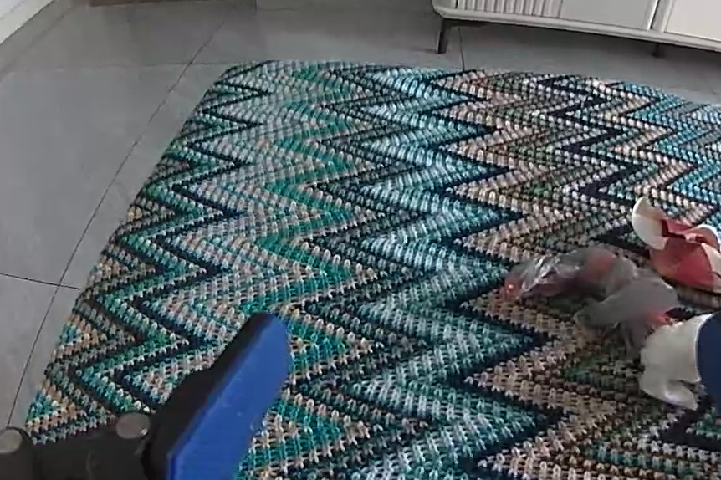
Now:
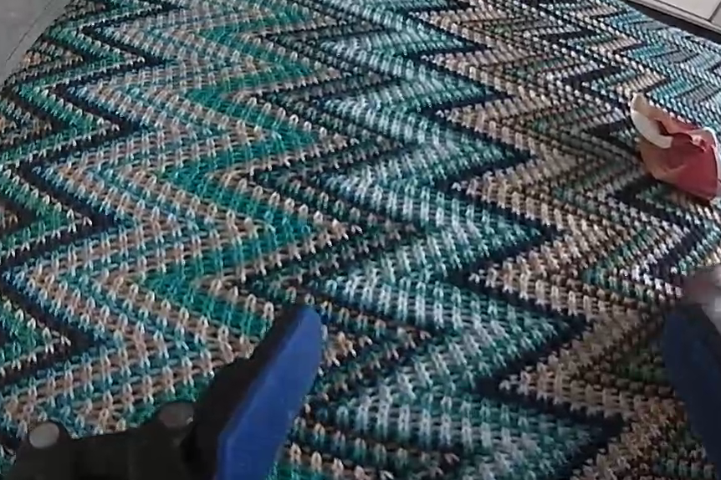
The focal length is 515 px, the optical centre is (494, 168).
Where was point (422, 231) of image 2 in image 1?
[431, 344]
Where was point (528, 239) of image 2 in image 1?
[520, 346]
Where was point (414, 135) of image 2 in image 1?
[433, 263]
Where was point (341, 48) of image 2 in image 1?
[378, 191]
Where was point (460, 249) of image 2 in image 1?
[460, 357]
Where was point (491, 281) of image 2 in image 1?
[483, 382]
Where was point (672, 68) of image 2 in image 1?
[701, 153]
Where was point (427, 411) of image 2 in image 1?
[418, 479]
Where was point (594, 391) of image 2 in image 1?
[561, 470]
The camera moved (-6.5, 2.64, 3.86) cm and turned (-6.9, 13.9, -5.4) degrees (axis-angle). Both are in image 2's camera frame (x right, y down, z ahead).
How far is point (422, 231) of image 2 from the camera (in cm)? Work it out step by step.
Same point in image 1: (431, 344)
Lens distortion: too large to triangulate
Depth: about 18.5 cm
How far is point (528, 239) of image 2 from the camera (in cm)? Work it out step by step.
Same point in image 1: (520, 346)
Lens distortion: too large to triangulate
Depth: about 20.0 cm
